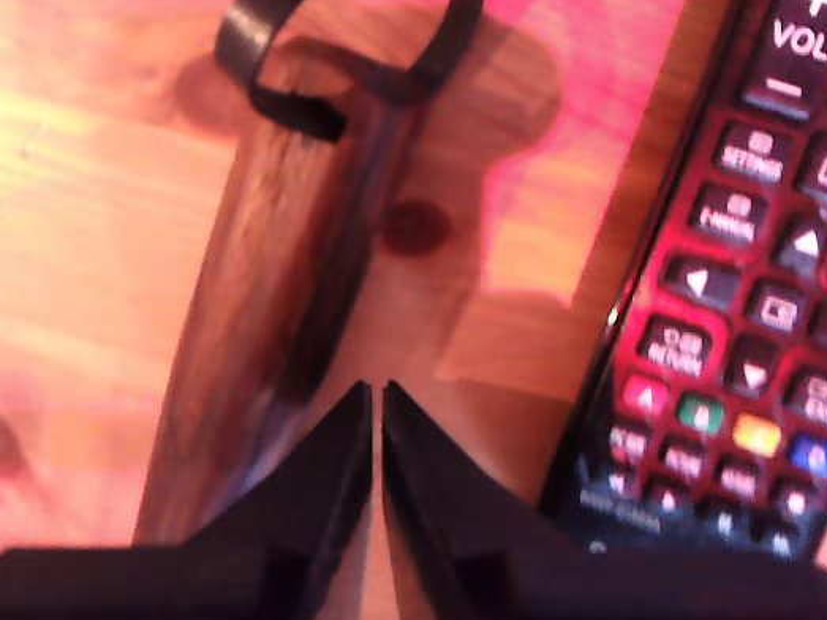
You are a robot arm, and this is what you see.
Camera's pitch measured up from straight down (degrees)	9
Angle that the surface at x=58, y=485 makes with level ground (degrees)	0
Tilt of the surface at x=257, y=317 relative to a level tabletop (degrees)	5
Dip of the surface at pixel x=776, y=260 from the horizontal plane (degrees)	1
